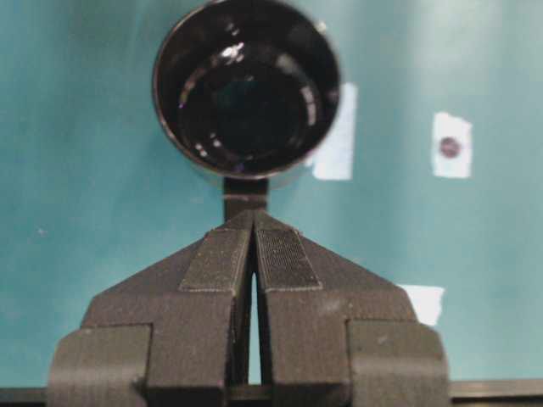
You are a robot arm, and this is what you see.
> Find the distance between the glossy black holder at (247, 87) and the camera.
The depth is 0.253 metres.
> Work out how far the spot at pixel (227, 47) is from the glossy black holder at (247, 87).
My estimate is 0.024 metres.
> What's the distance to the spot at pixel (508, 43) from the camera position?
Roughly 0.269 metres.
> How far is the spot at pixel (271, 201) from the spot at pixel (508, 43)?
About 0.143 metres.
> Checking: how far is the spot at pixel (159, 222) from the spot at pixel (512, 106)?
The distance is about 0.182 metres.
